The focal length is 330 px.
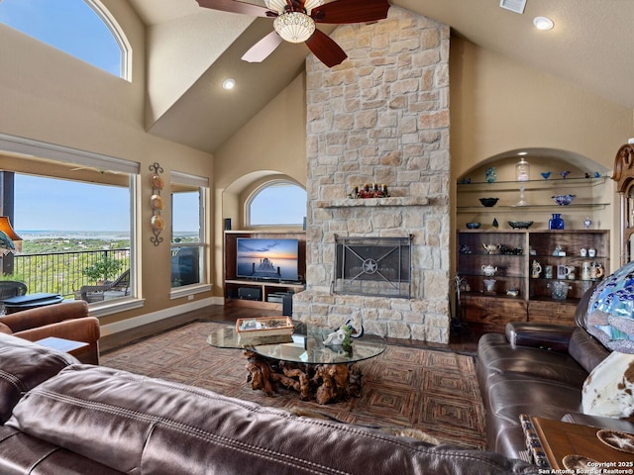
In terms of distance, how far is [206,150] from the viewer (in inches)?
219

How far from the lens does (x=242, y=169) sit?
18.2ft

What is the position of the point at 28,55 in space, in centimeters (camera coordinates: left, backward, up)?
(282, -325, 178)

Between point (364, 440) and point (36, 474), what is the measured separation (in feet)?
2.04

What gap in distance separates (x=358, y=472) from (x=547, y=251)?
477cm

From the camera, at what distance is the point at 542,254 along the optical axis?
4.30 m

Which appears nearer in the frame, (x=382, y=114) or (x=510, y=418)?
(x=510, y=418)

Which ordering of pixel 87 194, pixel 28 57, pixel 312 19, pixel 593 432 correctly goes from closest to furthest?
pixel 593 432, pixel 312 19, pixel 28 57, pixel 87 194

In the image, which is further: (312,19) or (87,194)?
(87,194)

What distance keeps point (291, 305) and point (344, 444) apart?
4.20m

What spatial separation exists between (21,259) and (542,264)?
20.1ft

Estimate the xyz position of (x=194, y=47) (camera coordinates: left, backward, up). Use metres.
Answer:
(1.55, -4.20, 2.41)

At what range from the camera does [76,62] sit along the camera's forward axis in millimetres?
3656

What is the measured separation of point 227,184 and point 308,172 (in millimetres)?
1687

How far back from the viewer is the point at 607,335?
1.87 meters

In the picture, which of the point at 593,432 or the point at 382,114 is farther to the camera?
the point at 382,114

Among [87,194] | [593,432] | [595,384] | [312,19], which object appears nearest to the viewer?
[593,432]

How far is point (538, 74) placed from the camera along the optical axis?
393 cm

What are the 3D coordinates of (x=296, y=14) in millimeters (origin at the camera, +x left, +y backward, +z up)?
(146, -2389, 1606)

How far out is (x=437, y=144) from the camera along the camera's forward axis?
13.5 feet

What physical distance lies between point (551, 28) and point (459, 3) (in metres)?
0.94

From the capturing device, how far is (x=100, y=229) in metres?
4.21

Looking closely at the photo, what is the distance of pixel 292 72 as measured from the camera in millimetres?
5023
